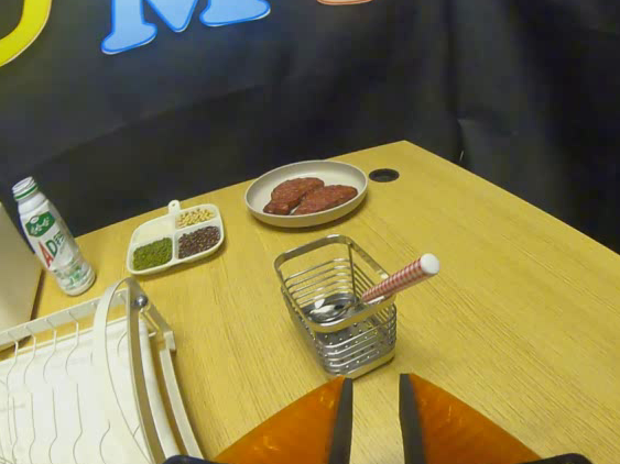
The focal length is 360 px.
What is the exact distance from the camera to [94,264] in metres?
0.523

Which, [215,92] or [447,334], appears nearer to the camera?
[447,334]

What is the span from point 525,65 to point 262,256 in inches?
31.84

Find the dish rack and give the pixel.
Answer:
(50, 390)

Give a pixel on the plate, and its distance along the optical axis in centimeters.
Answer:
(294, 221), 50.0 centimeters

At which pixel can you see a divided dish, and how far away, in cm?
(176, 239), 52.2 cm

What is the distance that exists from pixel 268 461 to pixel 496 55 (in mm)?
1022

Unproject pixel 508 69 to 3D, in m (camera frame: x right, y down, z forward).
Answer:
(0.484, -0.491, 0.736)

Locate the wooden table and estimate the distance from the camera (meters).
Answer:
[545,324], 0.291 meters

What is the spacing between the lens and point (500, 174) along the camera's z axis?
2.926ft

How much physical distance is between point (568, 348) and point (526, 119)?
742 millimetres

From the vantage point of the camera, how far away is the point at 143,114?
0.663m

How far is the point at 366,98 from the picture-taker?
33.54 inches

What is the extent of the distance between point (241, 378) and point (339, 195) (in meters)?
0.348

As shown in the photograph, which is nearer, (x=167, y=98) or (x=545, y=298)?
(x=545, y=298)

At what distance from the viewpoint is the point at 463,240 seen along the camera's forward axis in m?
0.437

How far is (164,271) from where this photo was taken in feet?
1.584

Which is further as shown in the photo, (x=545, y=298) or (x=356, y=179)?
(x=356, y=179)

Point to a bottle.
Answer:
(52, 236)

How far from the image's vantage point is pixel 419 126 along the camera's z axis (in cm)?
94.3

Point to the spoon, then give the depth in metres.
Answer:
(380, 286), 0.240 metres

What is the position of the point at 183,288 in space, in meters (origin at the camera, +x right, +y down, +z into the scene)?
(-0.165, 0.081, 0.441)

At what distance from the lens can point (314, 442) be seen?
9.2 centimetres
